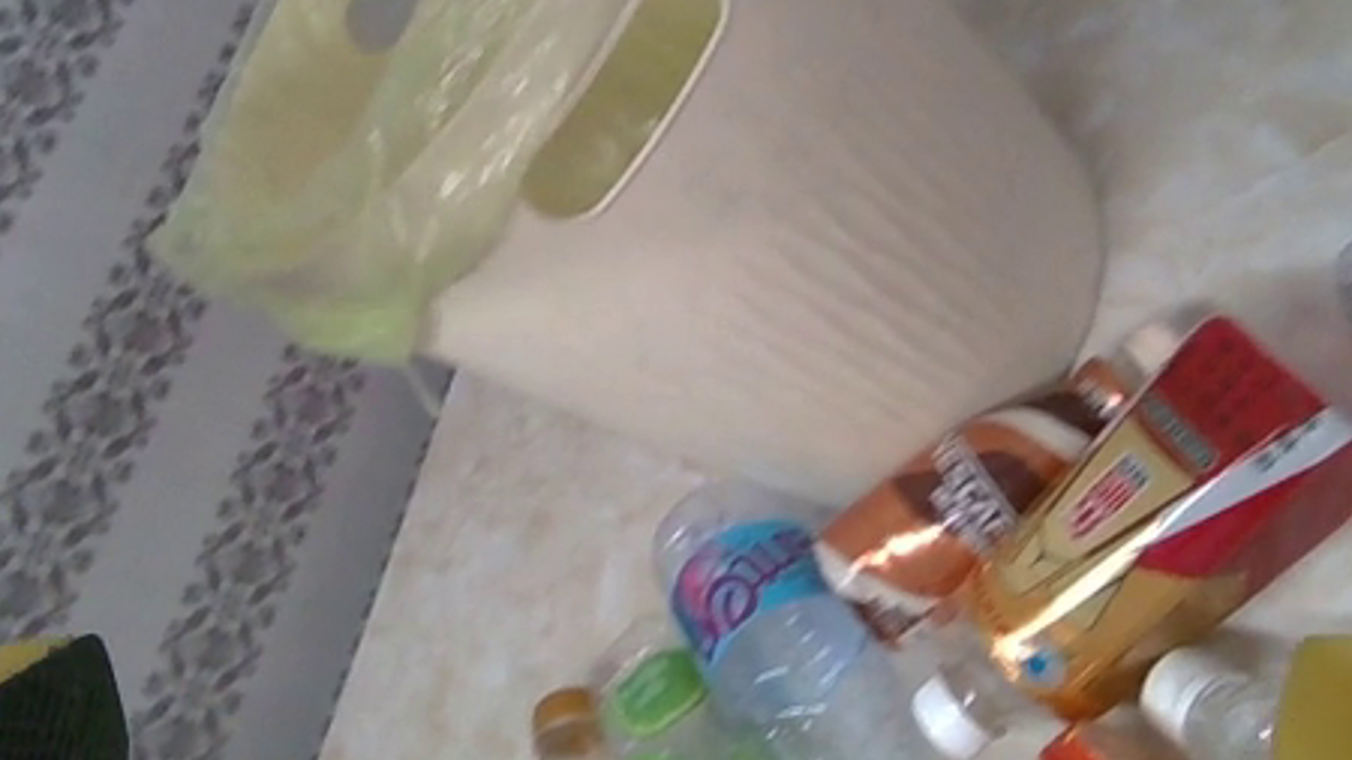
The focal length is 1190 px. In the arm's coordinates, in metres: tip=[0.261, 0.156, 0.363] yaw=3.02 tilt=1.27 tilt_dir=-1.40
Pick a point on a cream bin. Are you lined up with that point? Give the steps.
Cream bin: at (779, 208)
Spot straight below the gripper: below the image
Error right in the image ~ -0.110 m
Error up in the image ~ 0.224 m
Image right, in the arm's axes = (cos(yaw), sin(yaw)) = (cos(3.02), sin(3.02)) = (-0.993, 0.121)
Image up, in the arm's axes = (-sin(yaw), cos(yaw)) = (-0.121, -0.993)
Move = error right * image right + error up * image up = -0.110 * (-0.993, 0.121) + 0.224 * (-0.121, -0.993) = (0.082, -0.236) m
Goal = tip + move = (0.261, 0.156) + (0.082, -0.236) = (0.343, -0.080) m
Distance to move = sqrt(0.082**2 + (-0.236)**2) = 0.250 m
Lined up (within 0.02 m)? 0.250 >= 0.02, so no
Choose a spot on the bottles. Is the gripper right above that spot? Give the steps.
Bottles: at (806, 695)
Spot straight below the gripper: below the image
Error right in the image ~ -0.221 m
Error up in the image ~ 0.130 m
Image right, in the arm's axes = (cos(yaw), sin(yaw)) = (cos(3.02), sin(3.02)) = (-0.993, 0.121)
Image up, in the arm's axes = (-sin(yaw), cos(yaw)) = (-0.121, -0.993)
Move = error right * image right + error up * image up = -0.221 * (-0.993, 0.121) + 0.130 * (-0.121, -0.993) = (0.204, -0.156) m
Goal = tip + move = (0.261, 0.156) + (0.204, -0.156) = (0.465, 0.000) m
Distance to move = sqrt(0.204**2 + (-0.156)**2) = 0.257 m
Lined up (within 0.02 m)? 0.257 >= 0.02, so no
